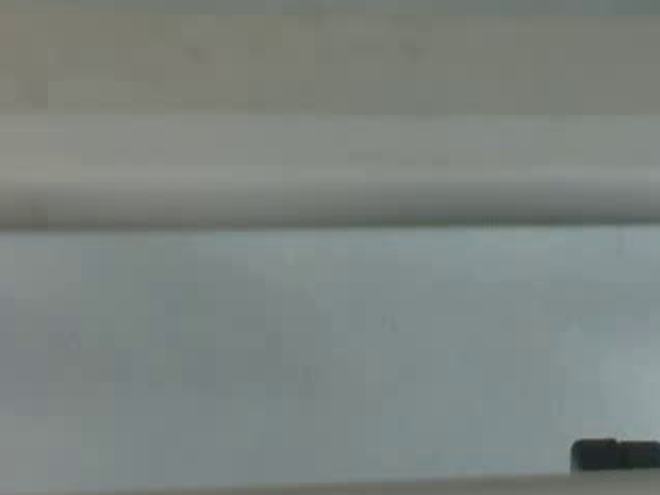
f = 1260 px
Q: Less than 60 centimetres from the camera: is that where the spot at (283,393) is? Write 1 for yes and 0 for no.
A: 1
Q: Give the depth of the spot at (433,255) relative to the camera. Measure in centimeters.
A: 29.4 centimetres
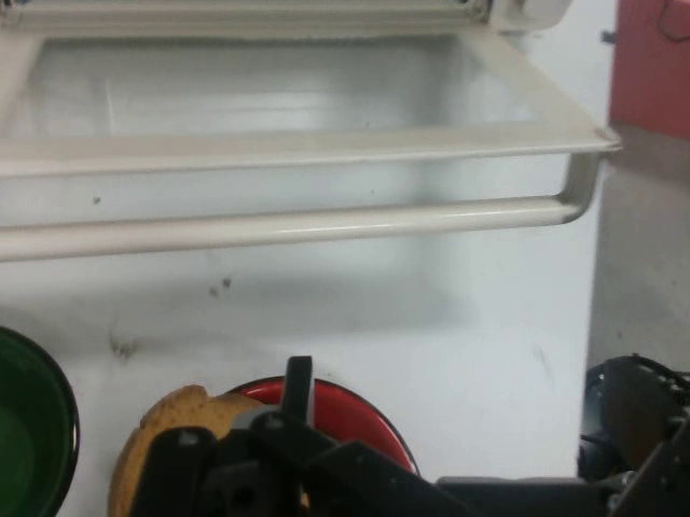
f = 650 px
Q: Less than 30 centimetres from the camera: is that where the spot at (348,70) is? Write 1 for yes and 0 for no.
A: 0
Q: Give the depth of the spot at (19,18) relative to the camera. Measure in centimeters.
A: 51.9 centimetres
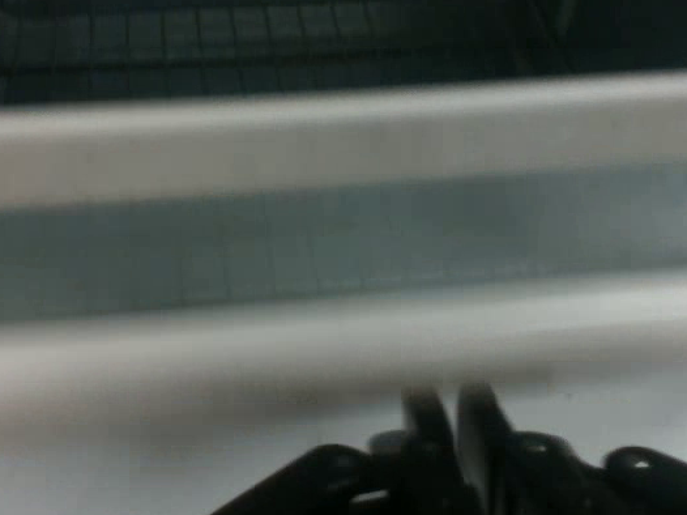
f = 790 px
Q: Less than 20 centimetres from the camera: is that where the spot at (146,506) is? Write 1 for yes and 0 for no.
A: 0
Q: Give the depth of the spot at (319,433) relative to the camera. Measure in centimeters.
A: 42.1 centimetres
